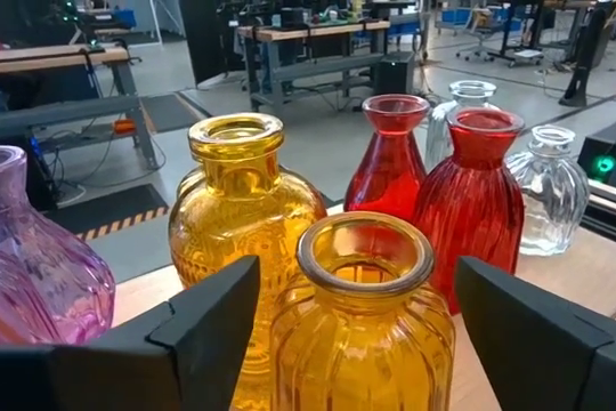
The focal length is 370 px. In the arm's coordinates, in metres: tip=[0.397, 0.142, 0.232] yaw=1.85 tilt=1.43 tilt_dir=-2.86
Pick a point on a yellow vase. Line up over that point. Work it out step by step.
Yellow vase: at (362, 314)
Where the gripper would land: (362, 273)
Gap right in the image ≈ -0.002 m
Gap up in the image ≈ -0.019 m
Image right, in the arm's axes = (cos(yaw), sin(yaw)) = (cos(1.85), sin(1.85)) = (-0.276, 0.961)
Image up, in the arm's axes = (-sin(yaw), cos(yaw)) = (-0.961, -0.276)
Move = gap right × image right + gap up × image up = -0.002 × (-0.276, 0.961) + (-0.019) × (-0.961, -0.276) = (0.019, 0.003) m
Target = tip + move = (0.397, 0.142) + (0.019, 0.003) = (0.416, 0.145) m
Length of the move = √(0.019² + 0.003²) = 0.019 m
Lined up before the move (within 0.02 m)? 0.019 < 0.02, so yes
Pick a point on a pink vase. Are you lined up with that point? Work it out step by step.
Pink vase: at (24, 268)
Where the gripper would land: (362, 273)
Gap right in the image ≈ -0.142 m
Gap up in the image ≈ 0.039 m
Image right, in the arm's axes = (cos(yaw), sin(yaw)) = (cos(1.85), sin(1.85)) = (-0.276, 0.961)
Image up, in the arm's axes = (-sin(yaw), cos(yaw)) = (-0.961, -0.276)
Move = gap right × image right + gap up × image up = -0.142 × (-0.276, 0.961) + 0.039 × (-0.961, -0.276) = (0.002, -0.147) m
Target = tip + move = (0.397, 0.142) + (0.002, -0.147) = (0.399, -0.005) m
Length of the move = √(0.002² + (-0.147)²) = 0.147 m
Lined up (within 0.02 m)? 0.147 ≥ 0.02, so no
